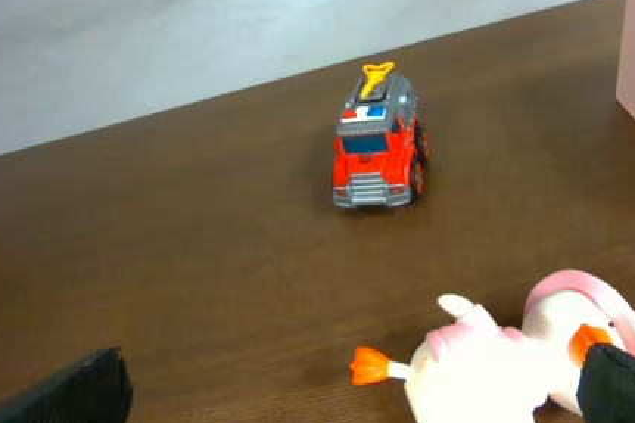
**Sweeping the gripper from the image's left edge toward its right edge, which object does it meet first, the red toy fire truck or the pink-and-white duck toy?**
The red toy fire truck

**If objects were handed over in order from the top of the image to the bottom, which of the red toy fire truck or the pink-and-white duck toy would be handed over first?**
The red toy fire truck

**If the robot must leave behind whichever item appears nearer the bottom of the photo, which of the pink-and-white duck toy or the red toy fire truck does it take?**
The red toy fire truck

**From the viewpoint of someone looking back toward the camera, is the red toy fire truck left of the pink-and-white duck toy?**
No

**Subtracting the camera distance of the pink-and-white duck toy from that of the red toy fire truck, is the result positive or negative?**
Positive

